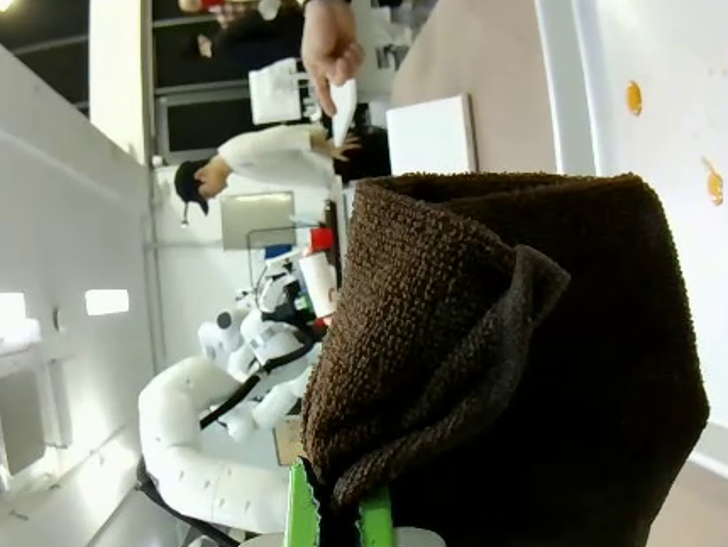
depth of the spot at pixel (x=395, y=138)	80.3 cm
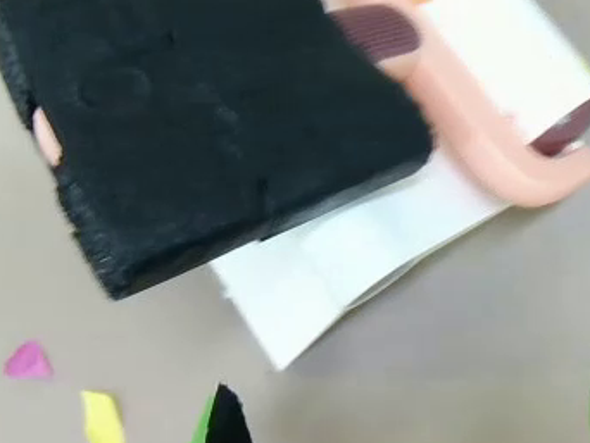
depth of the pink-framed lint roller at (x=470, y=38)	18.9 cm
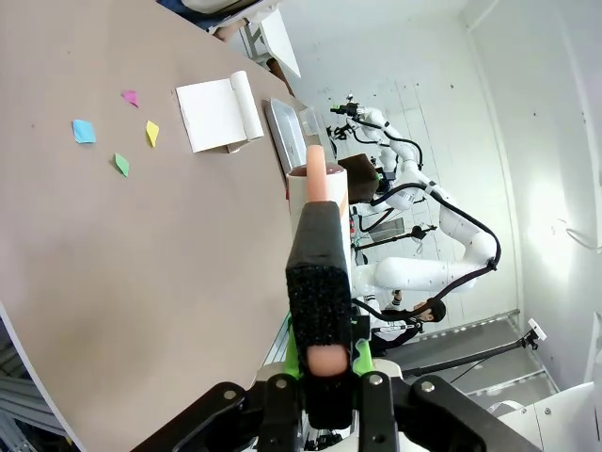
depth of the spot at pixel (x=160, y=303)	32.8 cm
